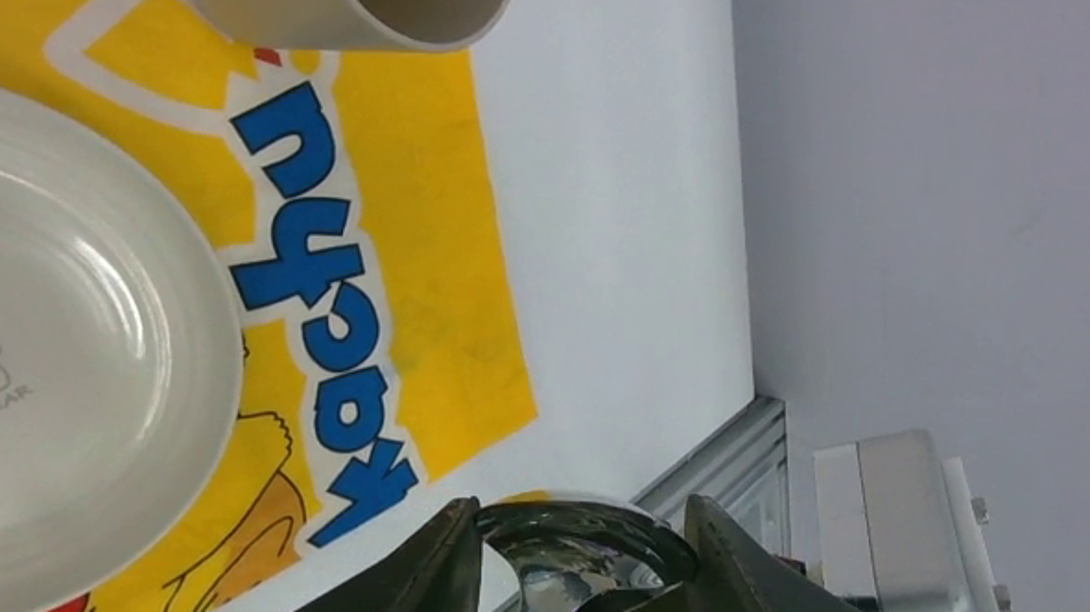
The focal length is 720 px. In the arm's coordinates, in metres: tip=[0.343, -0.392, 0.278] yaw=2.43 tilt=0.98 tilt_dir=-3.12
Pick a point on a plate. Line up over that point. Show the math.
Plate: at (107, 329)
Spot straight below the gripper: (163, 345)
Gap right in the image ~ -0.019 m
Gap up in the image ~ 0.010 m
Image right, in the arm's axes = (cos(yaw), sin(yaw)) = (cos(2.43), sin(2.43)) = (-0.757, 0.653)
Image up, in the arm's axes = (-sin(yaw), cos(yaw)) = (-0.653, -0.757)
Move = gap right * image right + gap up * image up = -0.019 * (-0.757, 0.653) + 0.010 * (-0.653, -0.757) = (0.008, -0.020) m
New position = tip + move = (0.343, -0.392) + (0.008, -0.020) = (0.351, -0.412) m
Length of the move = sqrt(0.008**2 + (-0.020)**2) = 0.022 m
Already lined up (within 0.02 m)? 0.022 >= 0.02, so no
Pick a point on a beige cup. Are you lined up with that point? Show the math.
Beige cup: at (329, 6)
Spot straight below the gripper: (163, 345)
Gap right in the image ~ 0.031 m
Gap up in the image ~ 0.120 m
Image right, in the arm's axes = (cos(yaw), sin(yaw)) = (cos(2.43), sin(2.43)) = (-0.757, 0.653)
Image up, in the arm's axes = (-sin(yaw), cos(yaw)) = (-0.653, -0.757)
Move = gap right * image right + gap up * image up = 0.031 * (-0.757, 0.653) + 0.120 * (-0.653, -0.757) = (-0.102, -0.071) m
New position = tip + move = (0.343, -0.392) + (-0.102, -0.071) = (0.241, -0.463) m
Length of the move = sqrt((-0.102)**2 + (-0.071)**2) = 0.124 m
Lined up (within 0.02 m)? 0.124 >= 0.02, so no
